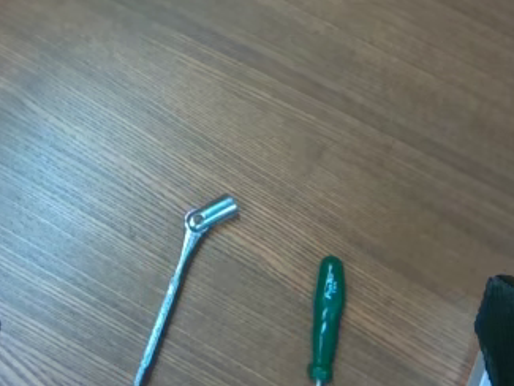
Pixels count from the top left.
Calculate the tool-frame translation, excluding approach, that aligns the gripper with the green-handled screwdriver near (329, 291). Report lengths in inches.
2.3 to the right and 6.8 down
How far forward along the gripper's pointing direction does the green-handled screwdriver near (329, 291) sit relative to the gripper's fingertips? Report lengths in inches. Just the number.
7.0
